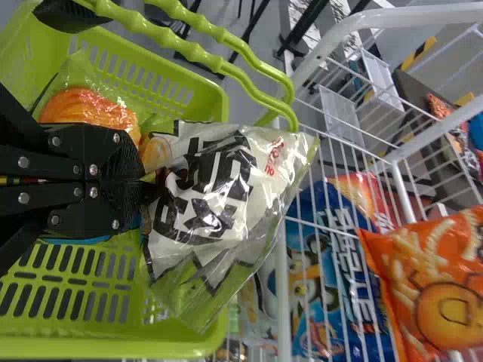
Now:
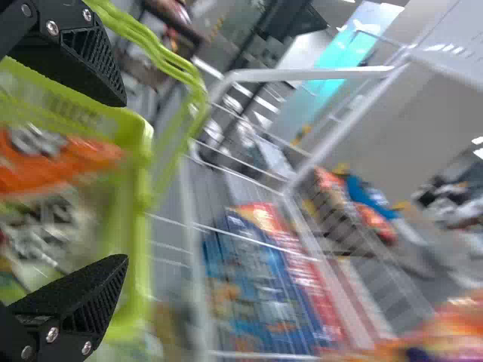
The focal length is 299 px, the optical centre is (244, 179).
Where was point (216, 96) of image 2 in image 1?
[329, 48]
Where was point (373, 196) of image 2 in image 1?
out of view
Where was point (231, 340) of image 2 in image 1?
[308, 321]
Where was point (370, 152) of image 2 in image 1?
out of view
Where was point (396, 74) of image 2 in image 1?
out of view
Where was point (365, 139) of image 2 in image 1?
out of view
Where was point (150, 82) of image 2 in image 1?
out of view
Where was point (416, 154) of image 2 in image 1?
out of view
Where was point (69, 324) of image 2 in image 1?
on the gripper
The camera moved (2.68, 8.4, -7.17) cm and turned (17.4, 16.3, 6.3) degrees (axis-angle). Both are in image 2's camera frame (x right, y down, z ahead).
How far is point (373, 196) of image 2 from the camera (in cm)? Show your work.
In image 1: out of view, so can't triangulate
Depth by eye ≈ 171.0 cm
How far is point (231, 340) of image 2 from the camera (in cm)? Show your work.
In image 1: (308, 321)
Lens distortion: small
Without the rotation = (308, 321) rotated by (-17.4, -16.3, -6.3) degrees = (250, 443)
Disparity in y = 443 − 340 = 103 px
Pixels from centre = 443 − 179 = 264 px
Depth = (focal length × move down − pixels from centre × move ahead) ÷ disparity = (299 × 8.4 − 264 × (-7.17)) ÷ 103 = (2511.6 − (-1892.88)) ÷ 103 = 4404.48 ÷ 103 = 42.8 cm
